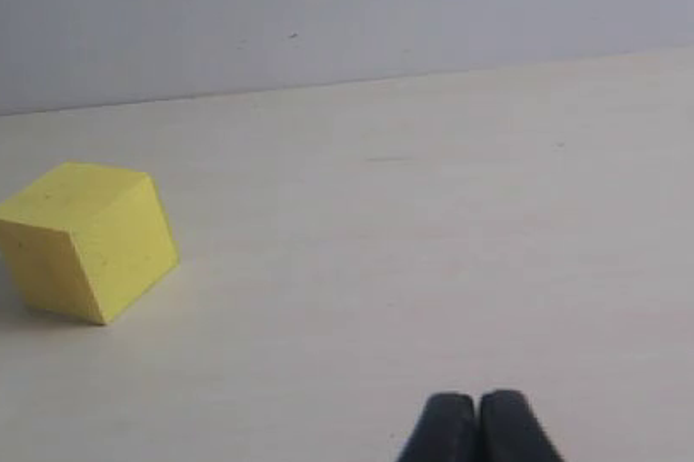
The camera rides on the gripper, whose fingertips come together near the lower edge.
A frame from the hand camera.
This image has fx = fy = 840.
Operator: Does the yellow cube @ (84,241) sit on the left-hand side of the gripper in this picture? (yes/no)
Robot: Yes.
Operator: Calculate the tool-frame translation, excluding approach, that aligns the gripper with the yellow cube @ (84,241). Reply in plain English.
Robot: To line the gripper up with the yellow cube @ (84,241) in its own frame, it should move 18.9 centimeters left and 8.4 centimeters down.
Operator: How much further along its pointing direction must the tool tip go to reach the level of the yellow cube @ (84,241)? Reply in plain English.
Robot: Along the gripper's pointing direction, the yellow cube @ (84,241) lies ahead of the fingertips by 29.4 centimeters.
